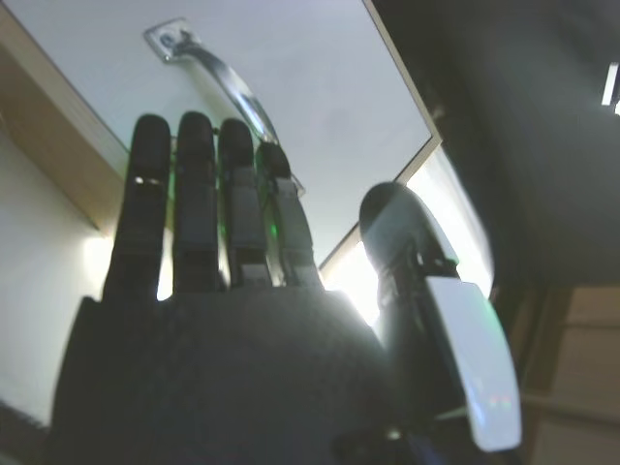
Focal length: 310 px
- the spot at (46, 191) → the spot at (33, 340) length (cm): 14
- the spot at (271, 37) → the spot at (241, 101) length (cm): 9
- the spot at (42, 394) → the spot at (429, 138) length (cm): 47
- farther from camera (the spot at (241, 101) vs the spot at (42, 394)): spot at (42, 394)
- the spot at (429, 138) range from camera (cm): 35
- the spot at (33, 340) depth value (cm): 27
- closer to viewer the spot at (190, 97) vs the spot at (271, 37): spot at (190, 97)
